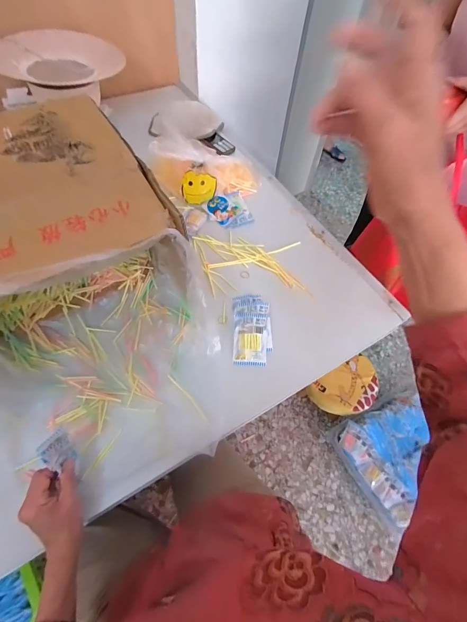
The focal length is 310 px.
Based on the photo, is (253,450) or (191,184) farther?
(253,450)

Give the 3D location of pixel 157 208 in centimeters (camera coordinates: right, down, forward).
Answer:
(-11.0, -14.8, 44.1)

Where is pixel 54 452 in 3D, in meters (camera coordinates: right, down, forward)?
(-0.247, 0.195, 0.421)

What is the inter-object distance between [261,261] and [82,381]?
44.8 cm

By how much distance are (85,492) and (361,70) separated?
0.61 metres

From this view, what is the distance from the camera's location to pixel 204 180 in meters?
0.76

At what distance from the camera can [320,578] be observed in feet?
0.77

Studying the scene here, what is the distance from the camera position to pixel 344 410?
1047 mm

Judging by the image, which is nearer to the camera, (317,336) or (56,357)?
(56,357)

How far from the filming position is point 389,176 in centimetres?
22.1

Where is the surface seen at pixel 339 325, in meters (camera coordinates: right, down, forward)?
(0.245, 0.032, 0.705)

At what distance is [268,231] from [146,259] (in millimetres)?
311

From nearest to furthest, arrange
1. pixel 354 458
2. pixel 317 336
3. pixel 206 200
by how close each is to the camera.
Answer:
pixel 317 336
pixel 206 200
pixel 354 458

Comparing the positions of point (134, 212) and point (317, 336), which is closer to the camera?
point (134, 212)

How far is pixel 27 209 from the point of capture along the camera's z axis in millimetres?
413

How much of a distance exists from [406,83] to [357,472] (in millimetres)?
1082

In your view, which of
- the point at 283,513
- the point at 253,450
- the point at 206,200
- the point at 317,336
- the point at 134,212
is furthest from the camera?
the point at 253,450

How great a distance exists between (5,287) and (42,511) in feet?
0.98

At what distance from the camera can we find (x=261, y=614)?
23.2cm

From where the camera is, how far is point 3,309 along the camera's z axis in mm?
563

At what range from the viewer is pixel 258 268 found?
71.0cm

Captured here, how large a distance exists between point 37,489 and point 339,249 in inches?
29.70

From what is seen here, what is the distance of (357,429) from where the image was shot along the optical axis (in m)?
1.01
